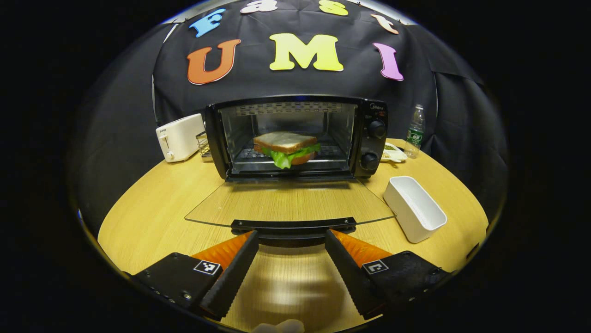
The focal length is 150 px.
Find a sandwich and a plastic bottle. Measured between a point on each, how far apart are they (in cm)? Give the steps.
Sandwich: pixel (292, 148), depth ≈ 25.0 cm
Plastic bottle: pixel (409, 147), depth ≈ 37.2 cm
Difference across the image ≈ 38.7 cm
Depth difference = 37.2 - 25.0 = 12.2 cm
Total distance = √(difference across the image² + depth difference²) = √(38.7² + 12.2²) = 40.6 cm
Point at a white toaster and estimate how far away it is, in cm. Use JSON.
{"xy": [177, 133], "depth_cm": 35.0}
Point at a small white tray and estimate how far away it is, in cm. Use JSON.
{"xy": [403, 188], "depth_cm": 23.4}
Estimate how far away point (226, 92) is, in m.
0.51
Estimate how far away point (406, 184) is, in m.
0.23
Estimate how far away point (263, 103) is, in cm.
20.3
